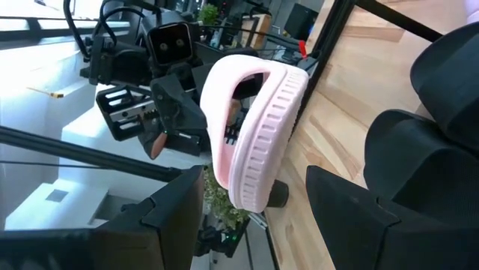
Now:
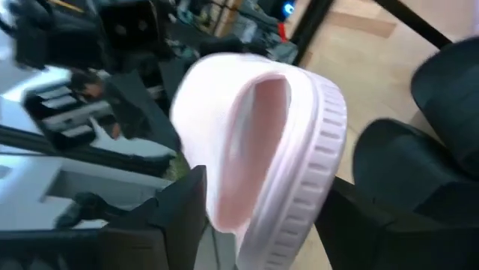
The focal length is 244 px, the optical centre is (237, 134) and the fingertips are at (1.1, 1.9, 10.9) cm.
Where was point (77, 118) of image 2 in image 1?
[131, 111]
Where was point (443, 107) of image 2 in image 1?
[434, 86]
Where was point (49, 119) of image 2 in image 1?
[112, 113]
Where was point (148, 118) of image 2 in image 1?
[182, 105]
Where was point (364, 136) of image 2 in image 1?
[372, 127]
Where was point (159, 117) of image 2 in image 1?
[190, 104]
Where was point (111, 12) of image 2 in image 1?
[157, 32]
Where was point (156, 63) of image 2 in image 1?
[190, 70]
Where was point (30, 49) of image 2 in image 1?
[100, 68]
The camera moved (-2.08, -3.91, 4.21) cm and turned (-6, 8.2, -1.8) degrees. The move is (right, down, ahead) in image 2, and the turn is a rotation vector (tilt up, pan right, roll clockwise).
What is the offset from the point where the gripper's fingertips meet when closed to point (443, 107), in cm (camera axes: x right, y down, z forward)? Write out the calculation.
Same point in image 1: (434, 86)
Lens distortion: small
Corrected for the turn = (434, 86) rotated by (6, -8.2, 1.8) degrees = (387, 70)
Parallax in x = 387 - 443 = -56 px
Pixels from centre = 387 - 237 = 150 px
Depth = (focal length * move right - pixels from centre * move ahead) / parallax = (244 * (-2.08) - 150 * 4.21) / (-56) = (-507.52 - 631.5) / (-56) = -1139.02 / (-56) = 20.3 cm
Right of the camera ≈ 17.4 cm
Down from the camera ≈ -2.2 cm
Offset = (right, down, depth) - fingertips = (17.4, -2.2, 20.3) - (1.1, 1.9, 10.9) = (16.3, -4.1, 9.4) cm
Between the fingers? no
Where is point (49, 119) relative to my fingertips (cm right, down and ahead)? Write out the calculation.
Same point in image 1: (112, 113)
Lens distortion: small
Corrected for the turn = (112, 113) rotated by (6, -8.2, 1.8) degrees = (63, 79)
Parallax in y = 79 - 119 = -40 px
Pixels from centre = 79 - 134 = -55 px
Depth = (focal length * move down - pixels from centre * move ahead) / parallax = (244 * (-3.91) - (-55) * 4.21) / (-40) = (-954.04 - (-231.55)) / (-40) = -722.49 / (-40) = 18.1 cm
Right of the camera ≈ -14.2 cm
Down from the camera ≈ -1.1 cm
Offset = (right, down, depth) - fingertips = (-14.2, -1.1, 18.1) - (1.1, 1.9, 10.9) = (-15.3, -3.0, 7.2) cm
Between the fingers? no
